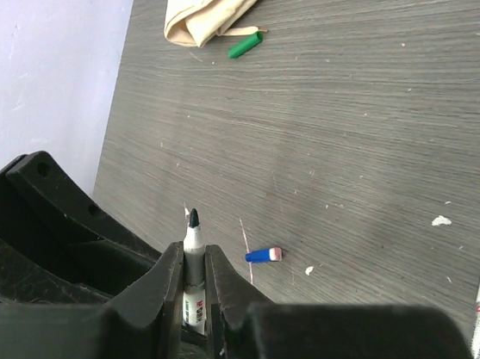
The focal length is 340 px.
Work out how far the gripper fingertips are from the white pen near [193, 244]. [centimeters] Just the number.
2.3
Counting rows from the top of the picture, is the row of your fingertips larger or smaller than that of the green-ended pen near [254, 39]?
larger
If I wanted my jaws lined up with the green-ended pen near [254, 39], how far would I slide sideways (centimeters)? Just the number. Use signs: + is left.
-6.0
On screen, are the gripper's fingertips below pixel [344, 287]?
no
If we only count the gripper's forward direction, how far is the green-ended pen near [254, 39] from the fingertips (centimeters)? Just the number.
28.1
